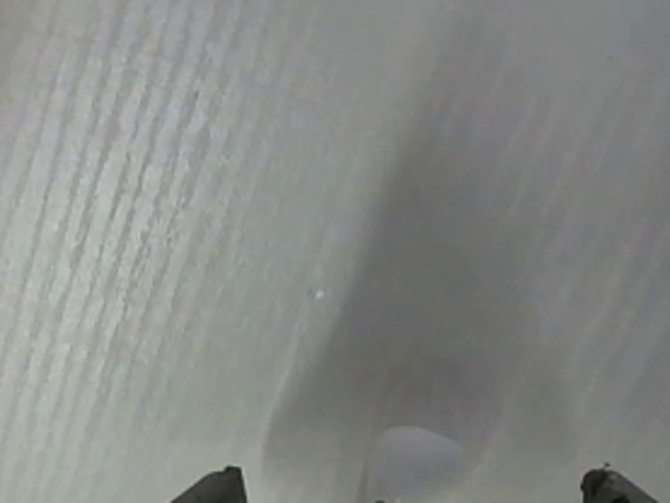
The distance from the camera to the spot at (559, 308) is 14.9 centimetres.
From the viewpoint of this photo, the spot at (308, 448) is 15.9 centimetres away.
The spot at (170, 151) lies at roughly 15.1 centimetres from the camera.
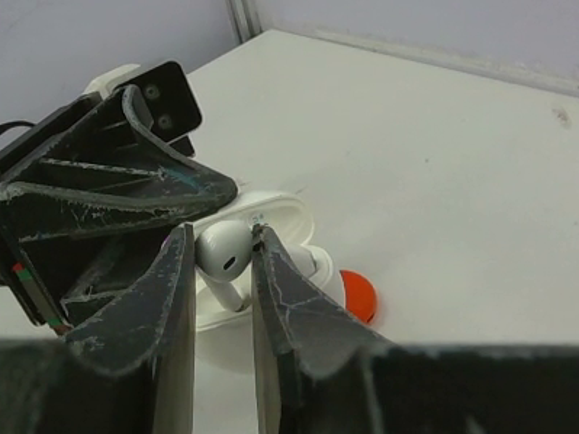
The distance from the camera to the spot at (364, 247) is 43.7 centimetres.
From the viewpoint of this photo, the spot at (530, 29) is 53.1 centimetres away.
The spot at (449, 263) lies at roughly 40.9 centimetres from the camera.
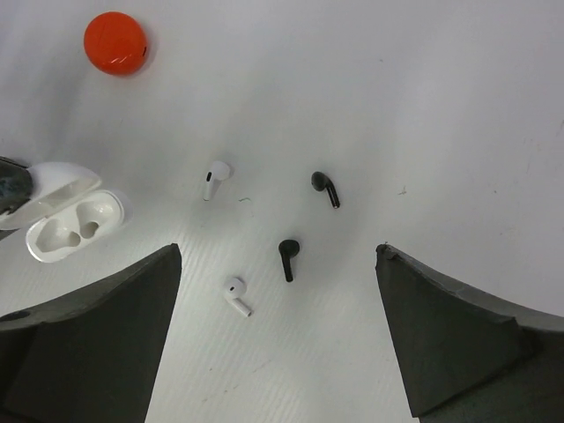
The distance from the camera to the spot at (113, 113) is 28.3 centimetres.
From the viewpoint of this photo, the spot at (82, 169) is 14.9 centimetres away.
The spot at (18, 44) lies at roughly 29.0 centimetres from the camera.
